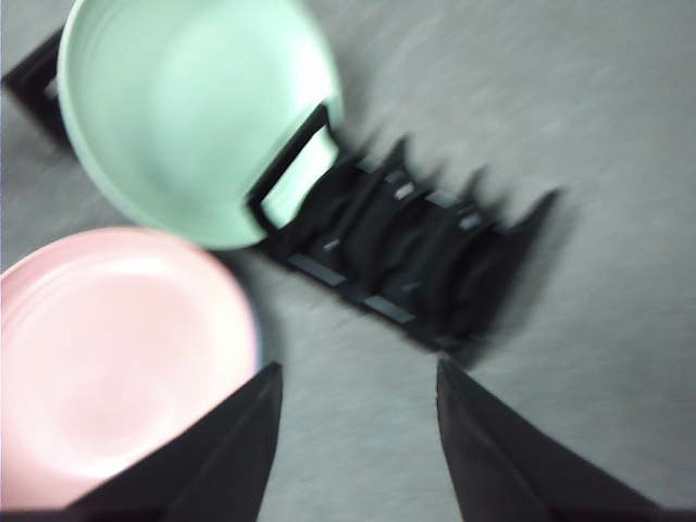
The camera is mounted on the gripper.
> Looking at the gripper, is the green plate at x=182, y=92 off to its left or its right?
That's left.
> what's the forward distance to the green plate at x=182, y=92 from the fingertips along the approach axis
10.0 in forward.
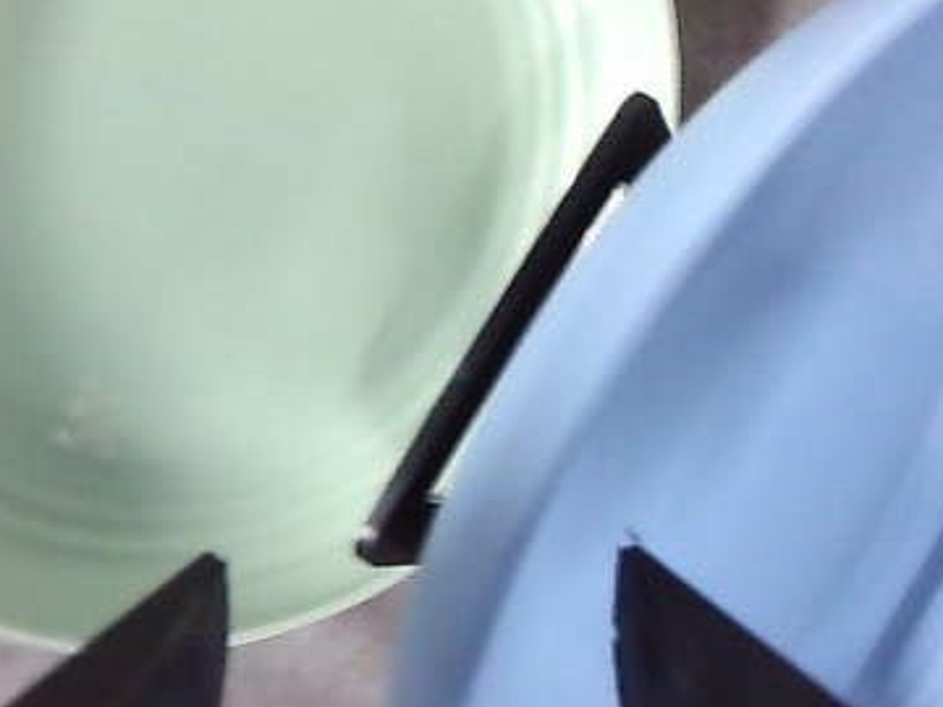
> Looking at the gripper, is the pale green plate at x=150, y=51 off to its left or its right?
That's left.
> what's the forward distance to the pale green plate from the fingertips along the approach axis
5.0 in forward.
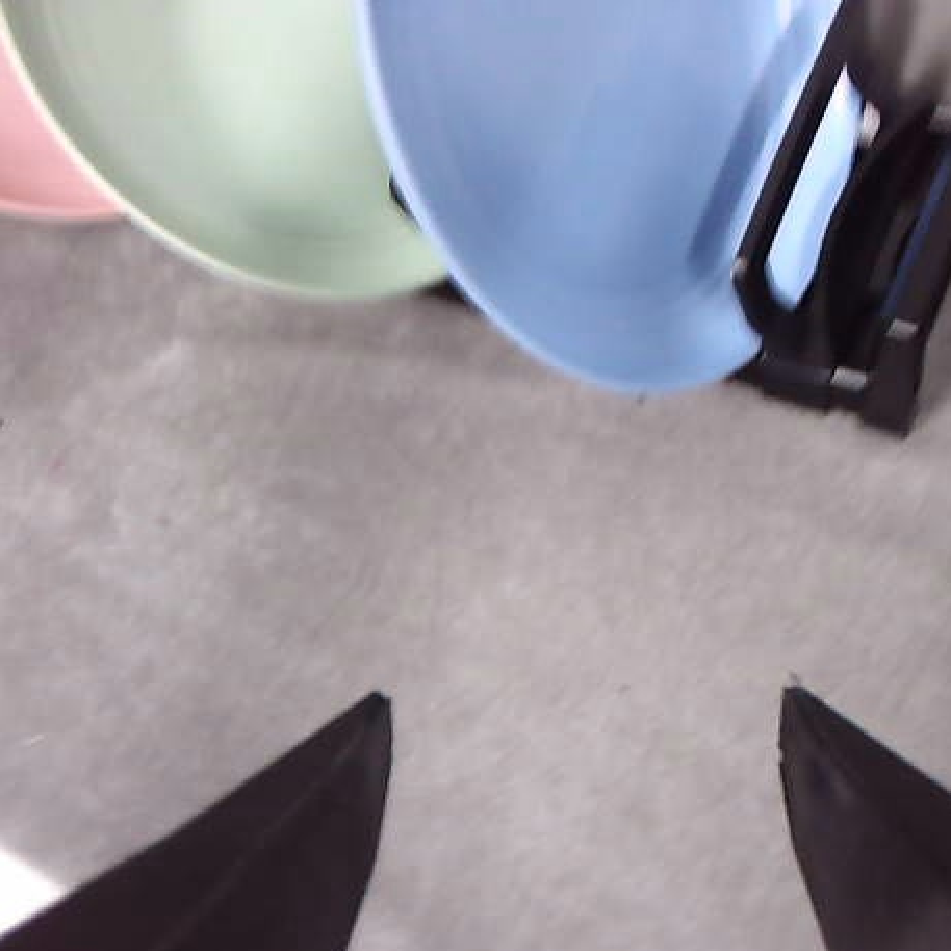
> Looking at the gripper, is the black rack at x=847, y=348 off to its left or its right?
That's right.
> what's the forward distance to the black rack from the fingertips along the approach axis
8.2 in forward.
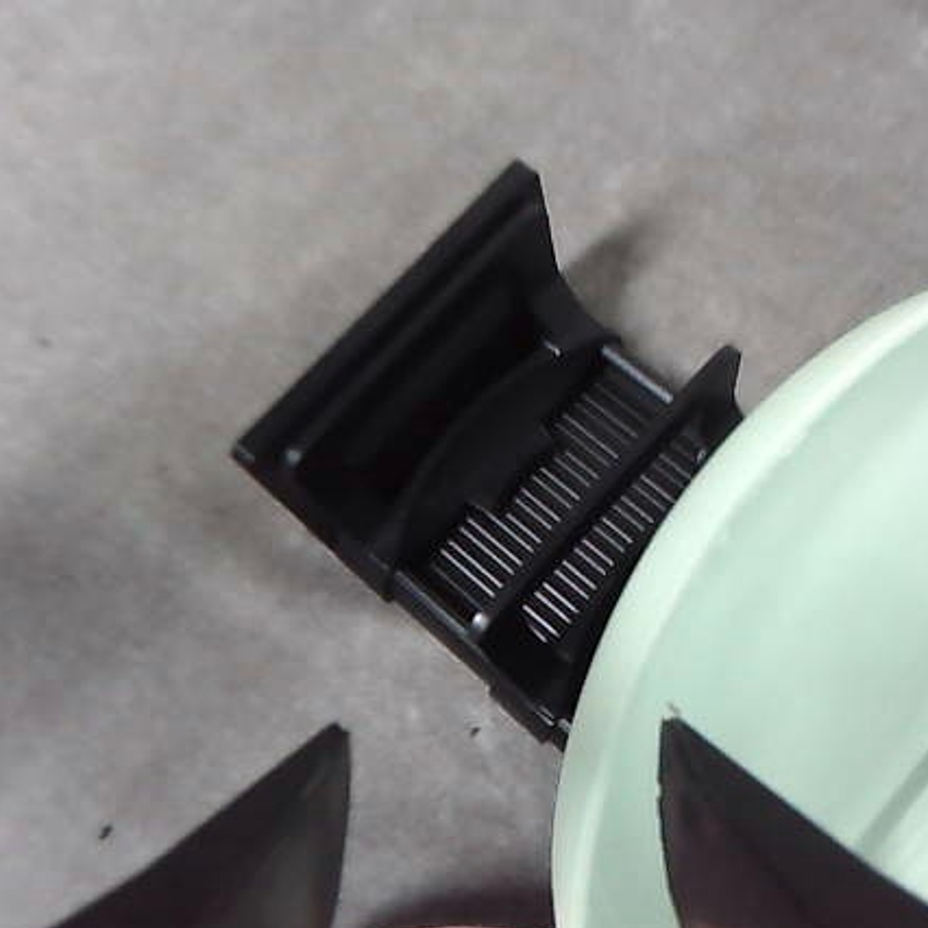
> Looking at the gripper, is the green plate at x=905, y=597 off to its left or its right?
That's right.
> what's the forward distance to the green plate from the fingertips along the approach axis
4.2 in forward.
